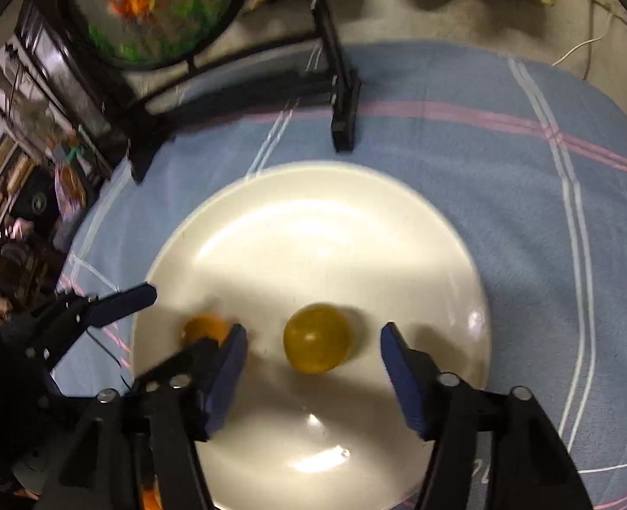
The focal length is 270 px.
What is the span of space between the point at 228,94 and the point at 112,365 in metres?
0.353

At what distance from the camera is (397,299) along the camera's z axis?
0.158m

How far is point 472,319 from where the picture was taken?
0.121m

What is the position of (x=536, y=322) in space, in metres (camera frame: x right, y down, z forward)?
(0.143, 0.042, 0.123)

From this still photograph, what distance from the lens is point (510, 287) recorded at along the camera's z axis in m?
0.139

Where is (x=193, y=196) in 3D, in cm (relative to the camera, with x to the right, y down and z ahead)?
(-13.7, -6.8, 27.8)

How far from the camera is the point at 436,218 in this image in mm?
149

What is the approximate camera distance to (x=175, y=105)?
0.314 m

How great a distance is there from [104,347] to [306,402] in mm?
255

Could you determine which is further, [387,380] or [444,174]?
[444,174]

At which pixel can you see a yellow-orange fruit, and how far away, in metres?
[317,338], 0.131 metres

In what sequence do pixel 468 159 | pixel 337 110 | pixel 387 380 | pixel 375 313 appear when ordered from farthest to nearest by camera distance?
pixel 337 110
pixel 468 159
pixel 375 313
pixel 387 380

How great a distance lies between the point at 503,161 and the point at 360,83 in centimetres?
20.4

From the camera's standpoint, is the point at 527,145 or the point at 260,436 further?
the point at 527,145

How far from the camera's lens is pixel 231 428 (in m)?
0.154

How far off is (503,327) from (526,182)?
0.120m

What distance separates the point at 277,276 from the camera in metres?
0.196

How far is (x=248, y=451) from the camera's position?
144mm
